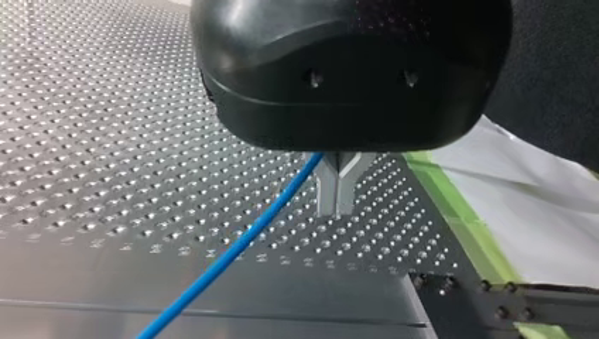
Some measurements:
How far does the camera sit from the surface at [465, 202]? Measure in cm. About 51.9 cm.
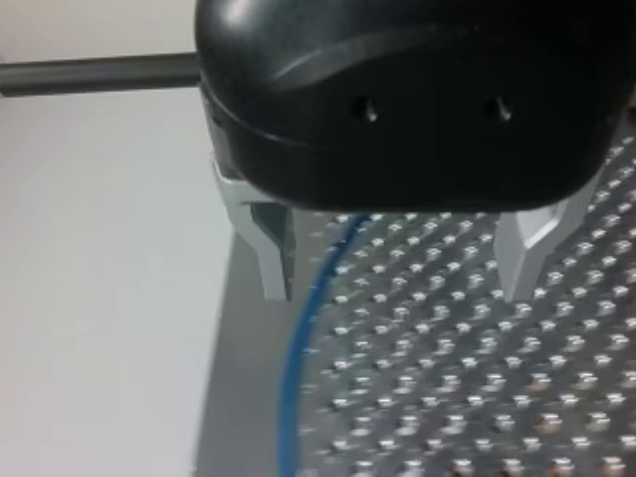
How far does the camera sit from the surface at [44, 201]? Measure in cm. About 43.3 cm.
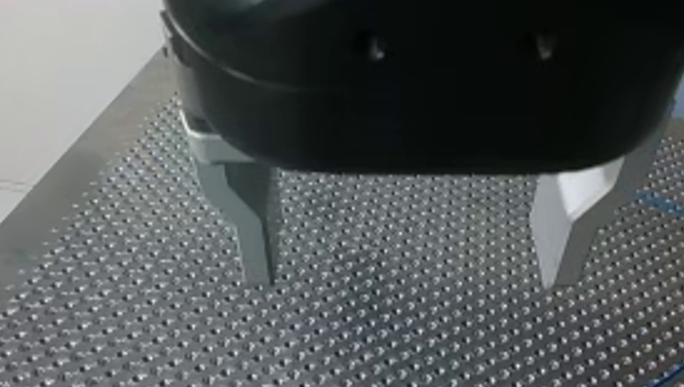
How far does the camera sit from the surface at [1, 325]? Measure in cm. About 58.4 cm.
